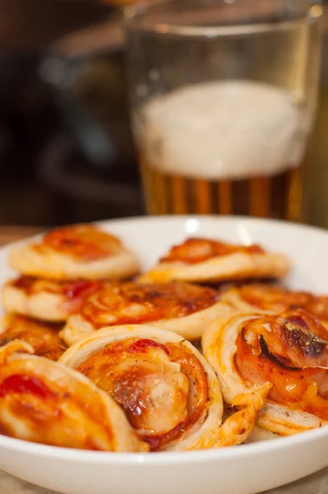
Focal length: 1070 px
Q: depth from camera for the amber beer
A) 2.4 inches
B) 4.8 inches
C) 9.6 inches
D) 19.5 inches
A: D)
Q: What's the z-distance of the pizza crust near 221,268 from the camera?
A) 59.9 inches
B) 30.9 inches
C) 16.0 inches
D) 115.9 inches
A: C)
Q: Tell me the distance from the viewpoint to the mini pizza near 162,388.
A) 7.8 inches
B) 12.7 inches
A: B)
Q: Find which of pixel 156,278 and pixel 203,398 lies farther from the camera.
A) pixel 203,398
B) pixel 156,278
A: B)
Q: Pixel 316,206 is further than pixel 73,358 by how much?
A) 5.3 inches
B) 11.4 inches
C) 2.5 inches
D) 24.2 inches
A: B)
